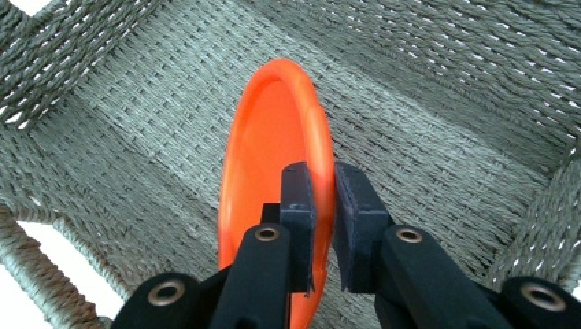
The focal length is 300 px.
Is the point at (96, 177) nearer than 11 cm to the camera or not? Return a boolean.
false
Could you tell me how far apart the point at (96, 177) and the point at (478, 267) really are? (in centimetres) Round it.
Close to 31 cm.
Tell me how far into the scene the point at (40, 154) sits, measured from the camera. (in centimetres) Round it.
Close to 25 cm.
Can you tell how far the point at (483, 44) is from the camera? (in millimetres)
Its depth is about 196 mm.
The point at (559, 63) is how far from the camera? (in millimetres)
That's 174 mm.
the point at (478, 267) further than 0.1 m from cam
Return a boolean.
true
